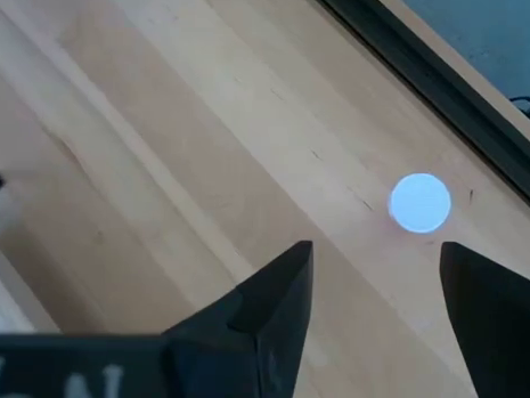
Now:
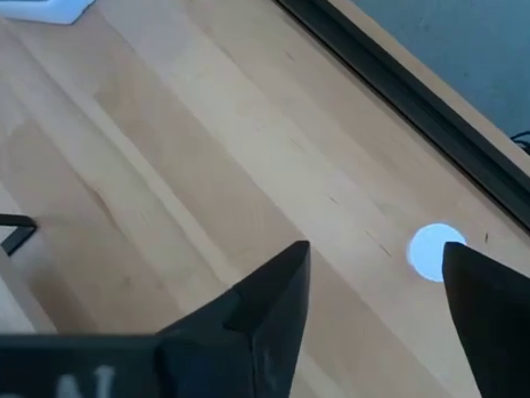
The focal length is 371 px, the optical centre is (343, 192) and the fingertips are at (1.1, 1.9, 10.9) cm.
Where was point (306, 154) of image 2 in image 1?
[287, 106]
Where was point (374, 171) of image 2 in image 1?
[357, 124]
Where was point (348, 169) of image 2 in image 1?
[330, 121]
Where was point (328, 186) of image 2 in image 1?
[310, 140]
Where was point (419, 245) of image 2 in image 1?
[402, 197]
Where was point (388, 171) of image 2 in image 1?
[372, 124]
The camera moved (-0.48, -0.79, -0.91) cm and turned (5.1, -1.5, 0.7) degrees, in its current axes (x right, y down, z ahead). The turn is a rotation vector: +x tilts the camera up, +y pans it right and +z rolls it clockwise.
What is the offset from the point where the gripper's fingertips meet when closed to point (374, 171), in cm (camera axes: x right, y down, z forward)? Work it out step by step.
Same point in image 1: (357, 124)
Lens distortion: small
Corrected for the turn = (357, 124) rotated by (-5.1, 1.5, -0.7) degrees = (366, 157)
Shift in y = 157 - 171 = -14 px
Pixels from centre = 157 - 192 = -35 px
Depth = (focal length · move down - pixels from centre · move ahead) / shift = (371 · (-0.79) - (-35) · (-0.91)) / (-14) = (-293.09 - 31.85) / (-14) = -324.94 / (-14) = 23.2 cm
Right of the camera = (x - centre x) · depth / focal length = (374 - 343) · 23.2 / 371 = 1.9 cm
Down from the camera = (y - centre y) · depth / focal length = (171 - 192) · 23.2 / 371 = -1.3 cm
From the fingertips = (right, down, depth) - fingertips = (1.9, -1.3, 23.2) - (1.1, 1.9, 10.9) = (0.8, -3.2, 12.3) cm
Between the fingers? no
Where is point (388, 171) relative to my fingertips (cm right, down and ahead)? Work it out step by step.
Same point in image 1: (372, 124)
Lens distortion: small
Corrected for the turn = (372, 124) rotated by (-5.1, 1.5, -0.7) degrees = (381, 157)
Shift in y = 157 - 171 = -14 px
Pixels from centre = 157 - 192 = -35 px
Depth = (focal length · move down - pixels from centre · move ahead) / shift = (371 · (-0.79) - (-35) · (-0.91)) / (-14) = (-293.09 - 31.85) / (-14) = -324.94 / (-14) = 23.2 cm
Right of the camera = (x - centre x) · depth / focal length = (388 - 343) · 23.2 / 371 = 2.8 cm
Down from the camera = (y - centre y) · depth / focal length = (171 - 192) · 23.2 / 371 = -1.3 cm
From the fingertips = (right, down, depth) - fingertips = (2.8, -1.3, 23.2) - (1.1, 1.9, 10.9) = (1.7, -3.2, 12.3) cm
Between the fingers? no
